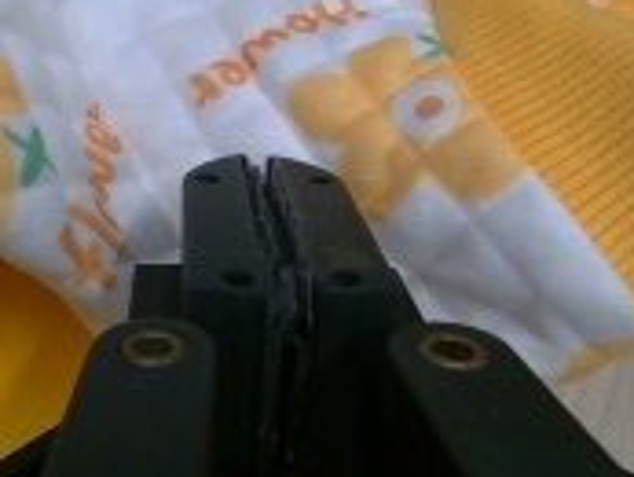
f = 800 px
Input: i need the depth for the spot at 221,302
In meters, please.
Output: That's 0.075 m.
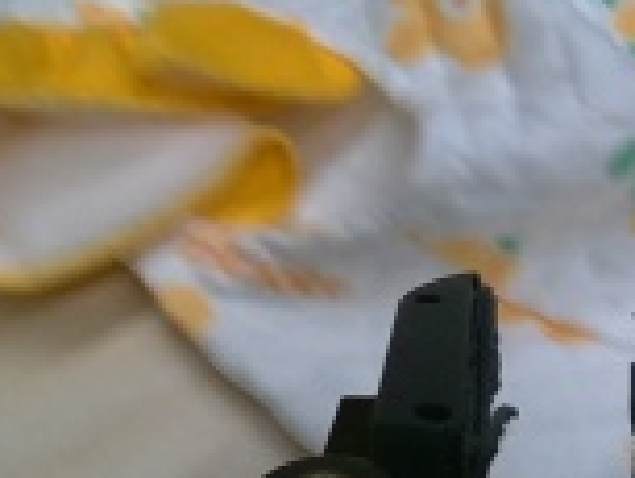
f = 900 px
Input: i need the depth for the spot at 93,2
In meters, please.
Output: That's 0.191 m.
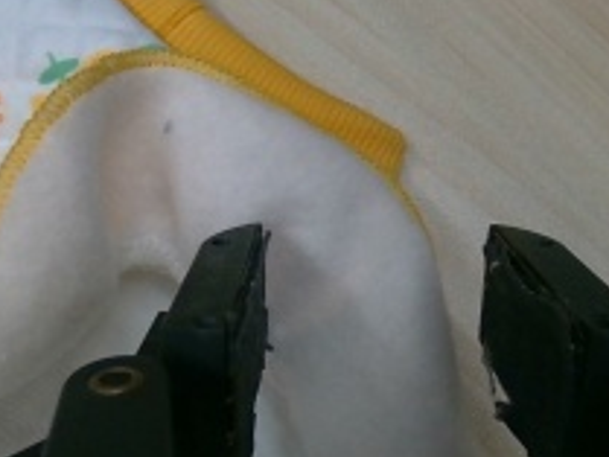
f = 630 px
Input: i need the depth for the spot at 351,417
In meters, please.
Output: That's 0.087 m.
